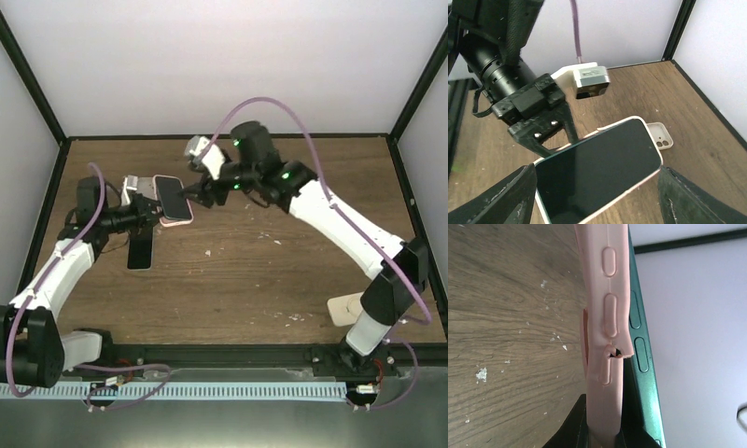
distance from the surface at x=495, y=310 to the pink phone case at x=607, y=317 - 26.4 centimeters.
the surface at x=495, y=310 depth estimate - 26.3 centimeters.
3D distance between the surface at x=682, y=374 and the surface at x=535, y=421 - 62.1 centimeters.
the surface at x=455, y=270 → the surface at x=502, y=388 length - 17.1 centimeters.
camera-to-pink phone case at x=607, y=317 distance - 5.0 centimeters.
